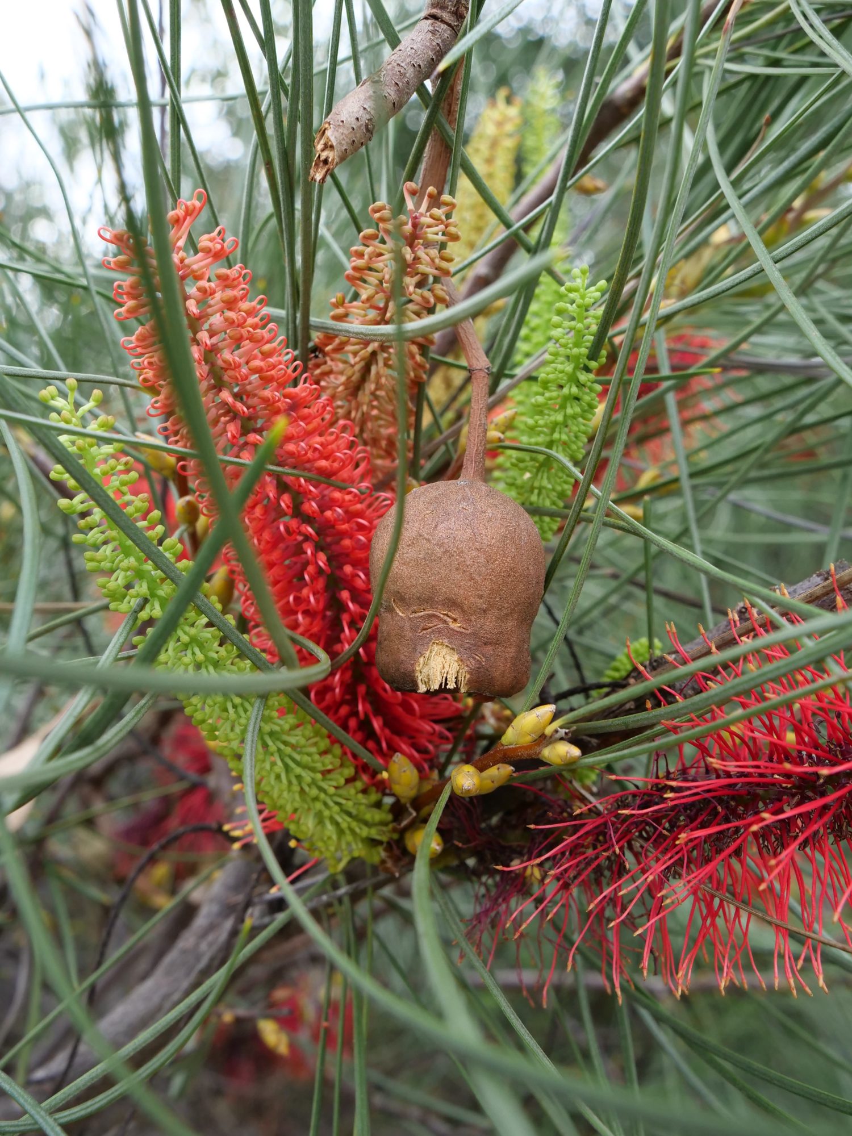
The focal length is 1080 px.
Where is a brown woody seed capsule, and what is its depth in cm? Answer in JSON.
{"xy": [459, 591], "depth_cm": 16.1}
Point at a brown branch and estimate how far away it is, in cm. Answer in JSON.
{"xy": [172, 968], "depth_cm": 30.0}
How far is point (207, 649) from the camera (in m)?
0.172
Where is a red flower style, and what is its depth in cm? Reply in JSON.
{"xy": [278, 504], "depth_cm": 18.6}
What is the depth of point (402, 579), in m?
0.164
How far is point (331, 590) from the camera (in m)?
0.194
